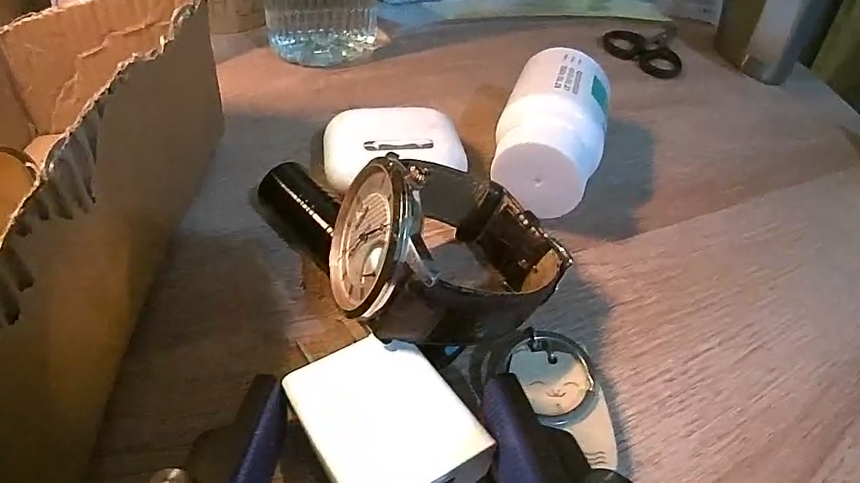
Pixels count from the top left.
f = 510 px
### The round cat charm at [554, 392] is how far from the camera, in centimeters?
12.9 cm

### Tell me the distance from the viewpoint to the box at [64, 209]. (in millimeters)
94 mm

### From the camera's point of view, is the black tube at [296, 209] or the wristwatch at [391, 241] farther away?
The black tube

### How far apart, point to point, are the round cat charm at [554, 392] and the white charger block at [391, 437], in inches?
2.0 in

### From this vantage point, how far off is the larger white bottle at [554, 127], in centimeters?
16.1 cm

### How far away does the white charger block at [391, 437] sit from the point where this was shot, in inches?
4.1 in

